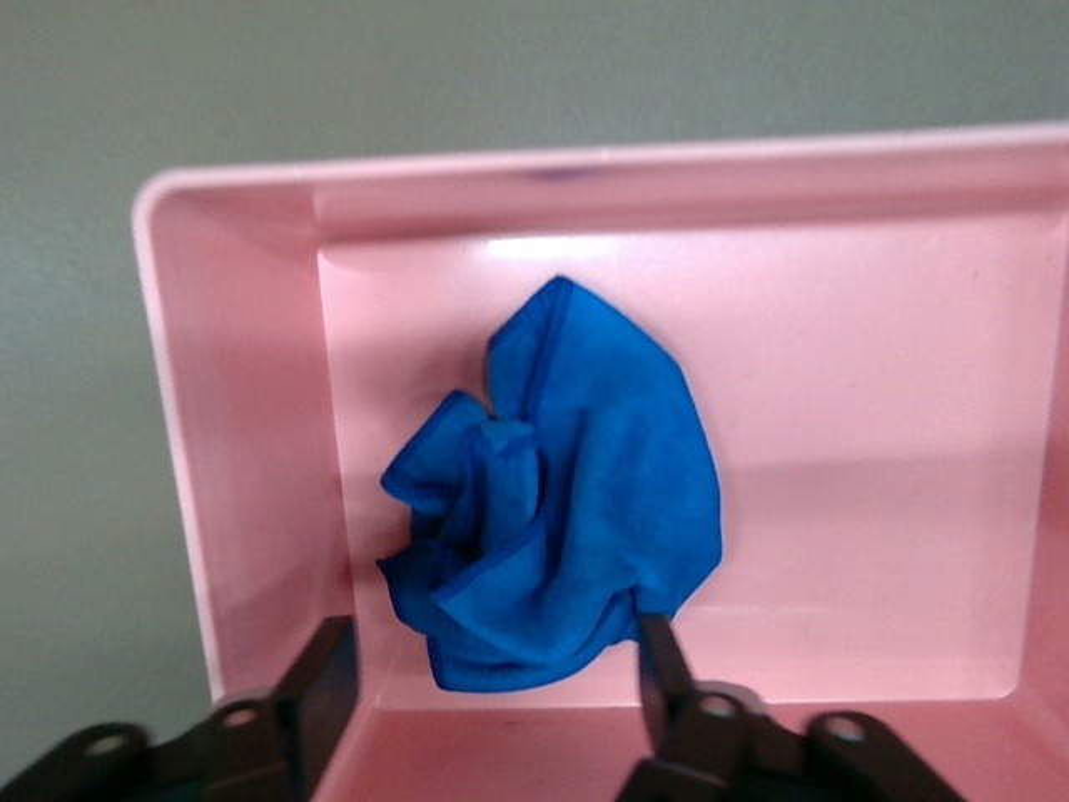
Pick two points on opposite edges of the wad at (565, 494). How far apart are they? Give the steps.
Actual size ≈ 15.7 cm
Edges: (428, 648), (679, 369)
Size in pixels = √((679 − 428)² + (648 − 369)²) = 375 px
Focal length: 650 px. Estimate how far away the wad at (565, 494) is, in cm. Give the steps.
Distance = focal length × actual size / size in pixels = 650 × 15.7 / 375 = 27.2 cm
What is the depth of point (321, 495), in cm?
26.6
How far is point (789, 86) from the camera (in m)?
0.249
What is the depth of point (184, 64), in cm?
25.4
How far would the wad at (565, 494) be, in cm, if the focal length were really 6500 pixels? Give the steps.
Distance = focal length × actual size / size in pixels = 6500 × 15.7 / 375 = 272.1 cm
